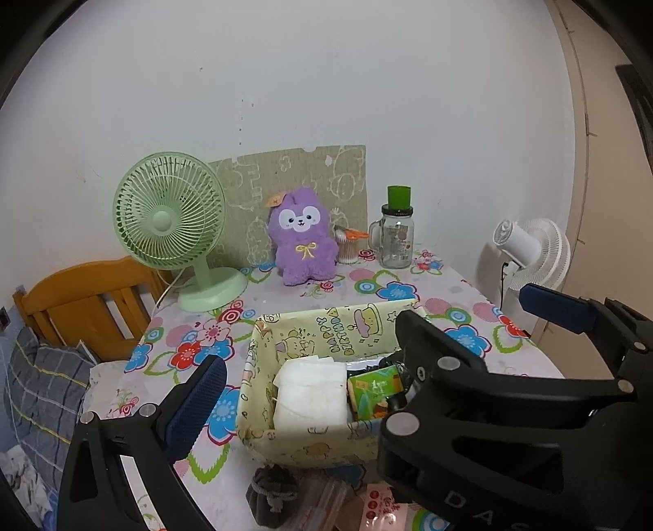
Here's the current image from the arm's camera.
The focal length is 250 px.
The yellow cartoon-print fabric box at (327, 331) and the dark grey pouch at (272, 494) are 19 centimeters apart.
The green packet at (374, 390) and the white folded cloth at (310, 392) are 6 centimeters apart.
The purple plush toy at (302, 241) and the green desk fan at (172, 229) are 26 centimeters apart.
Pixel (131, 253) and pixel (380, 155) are 60 centimeters apart.
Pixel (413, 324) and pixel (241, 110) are 59 centimeters apart.
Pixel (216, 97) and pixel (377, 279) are 57 centimeters apart.
